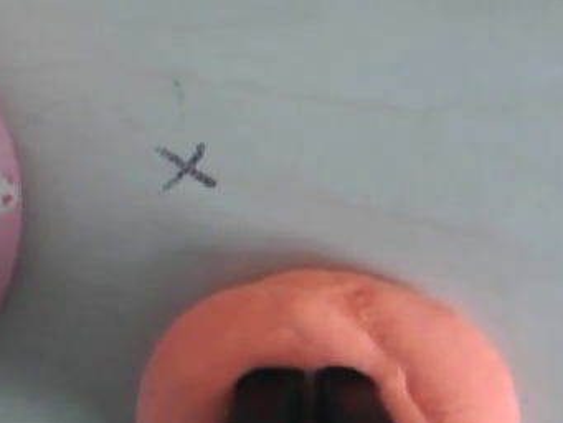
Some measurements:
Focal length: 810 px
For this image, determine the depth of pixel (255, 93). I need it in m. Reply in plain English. In this image, the depth of pixel (255, 93) is roughly 0.116 m.
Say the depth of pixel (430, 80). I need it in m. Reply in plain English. The camera sees pixel (430, 80) at a depth of 0.112 m.
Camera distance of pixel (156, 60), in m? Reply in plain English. Pixel (156, 60) sits 0.117 m from the camera.
